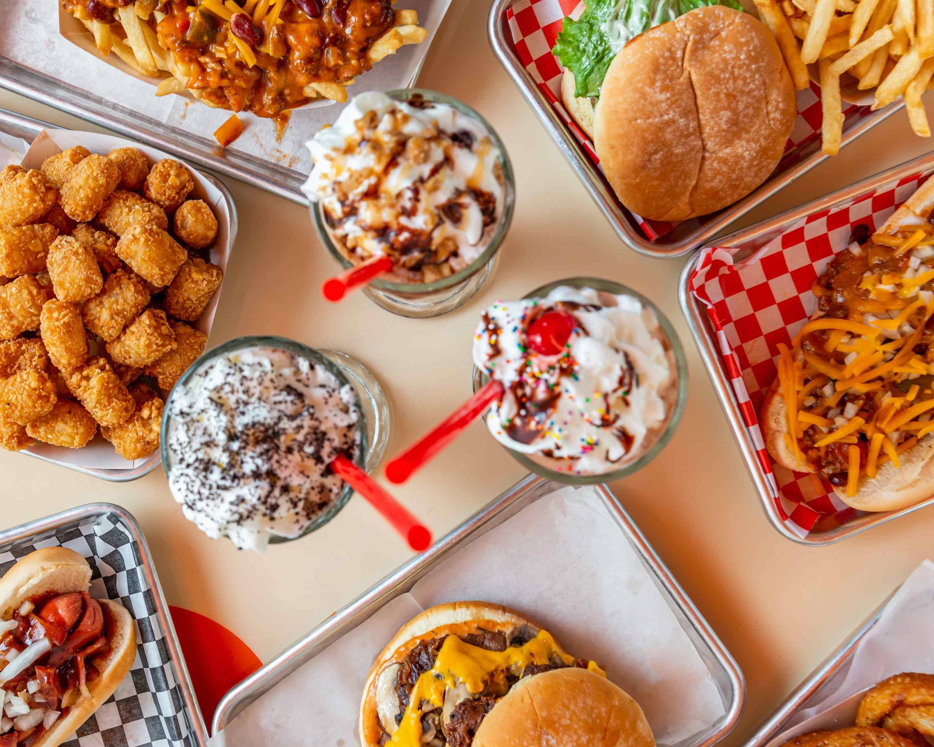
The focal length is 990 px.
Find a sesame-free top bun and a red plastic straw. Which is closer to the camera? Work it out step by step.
Sesame-free top bun: at (693, 114), depth ≈ 46.3 cm
Red plastic straw: at (442, 433), depth ≈ 40.1 cm
Compare the depths: 40.1 < 46.3
Closer to the camera: red plastic straw
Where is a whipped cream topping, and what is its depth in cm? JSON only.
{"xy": [578, 381], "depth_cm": 40.5}
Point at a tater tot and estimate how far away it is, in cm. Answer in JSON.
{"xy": [138, 426], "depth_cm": 50.7}
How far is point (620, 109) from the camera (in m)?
0.46
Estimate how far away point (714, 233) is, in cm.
50.9
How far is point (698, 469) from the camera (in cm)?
54.1
